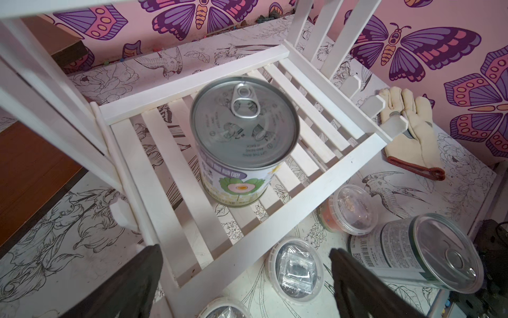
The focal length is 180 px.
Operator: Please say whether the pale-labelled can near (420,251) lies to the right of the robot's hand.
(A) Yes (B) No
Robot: (A)
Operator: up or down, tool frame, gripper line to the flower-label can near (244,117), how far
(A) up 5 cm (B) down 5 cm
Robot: (A)
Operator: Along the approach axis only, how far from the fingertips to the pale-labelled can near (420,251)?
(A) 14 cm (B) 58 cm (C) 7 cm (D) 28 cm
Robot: (C)
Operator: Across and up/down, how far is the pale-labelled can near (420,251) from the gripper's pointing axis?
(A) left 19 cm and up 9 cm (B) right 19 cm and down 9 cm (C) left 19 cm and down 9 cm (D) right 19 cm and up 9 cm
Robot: (B)
